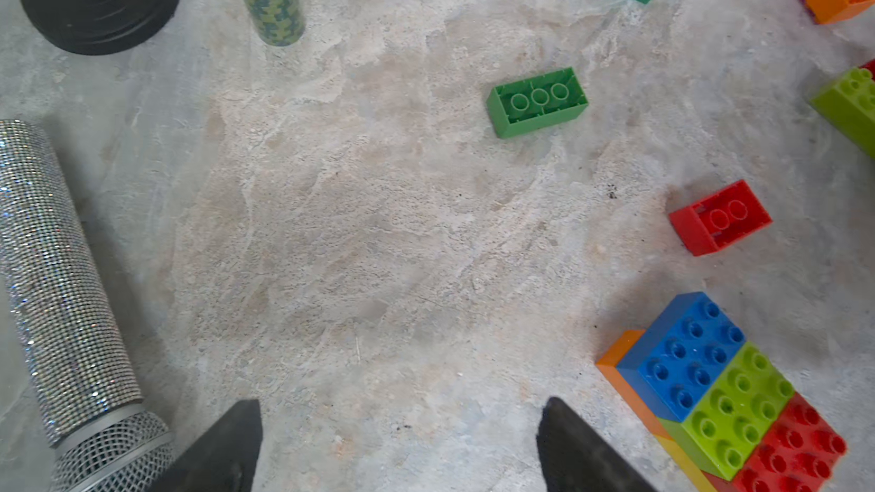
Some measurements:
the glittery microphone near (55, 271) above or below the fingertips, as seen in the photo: above
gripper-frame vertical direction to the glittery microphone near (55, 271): down
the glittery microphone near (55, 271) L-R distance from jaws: 18.7 cm left
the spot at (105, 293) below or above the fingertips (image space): above
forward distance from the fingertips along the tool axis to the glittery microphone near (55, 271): 9.5 cm
